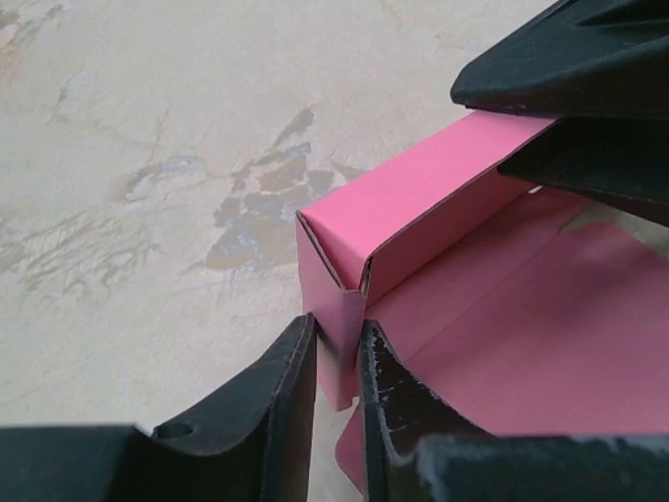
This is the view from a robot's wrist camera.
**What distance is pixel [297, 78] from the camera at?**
32.8 cm

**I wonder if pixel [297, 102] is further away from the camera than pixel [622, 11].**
yes

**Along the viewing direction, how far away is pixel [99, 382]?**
23.8 cm

